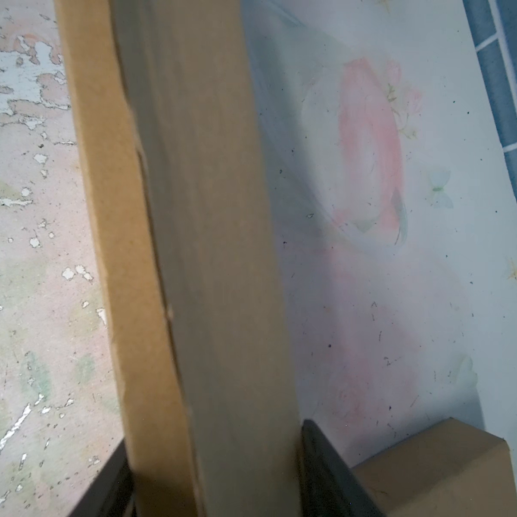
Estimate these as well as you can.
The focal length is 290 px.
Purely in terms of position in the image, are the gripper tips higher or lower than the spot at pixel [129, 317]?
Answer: lower
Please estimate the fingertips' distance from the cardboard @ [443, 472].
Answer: about 279 mm
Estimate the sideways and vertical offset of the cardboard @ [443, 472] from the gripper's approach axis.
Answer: 198 mm right, 175 mm down
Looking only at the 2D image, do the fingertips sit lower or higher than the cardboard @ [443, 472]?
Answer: higher
